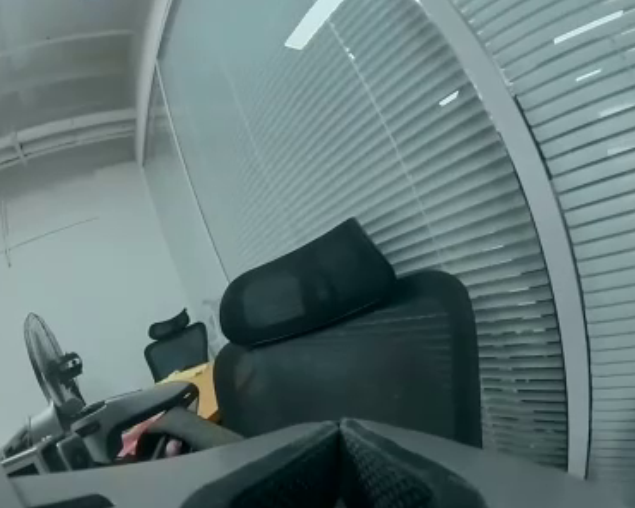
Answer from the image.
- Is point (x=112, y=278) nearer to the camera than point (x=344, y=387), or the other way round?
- Point (x=344, y=387)
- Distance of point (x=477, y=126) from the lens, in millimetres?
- Around 308 millimeters
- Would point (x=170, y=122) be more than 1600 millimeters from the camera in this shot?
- No
